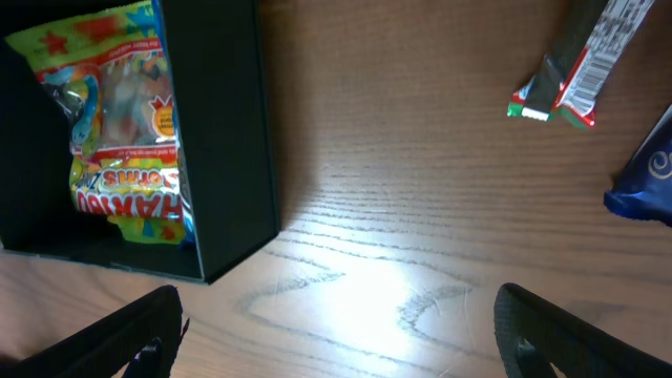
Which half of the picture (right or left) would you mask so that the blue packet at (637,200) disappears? right
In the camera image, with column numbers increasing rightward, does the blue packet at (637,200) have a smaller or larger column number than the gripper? larger
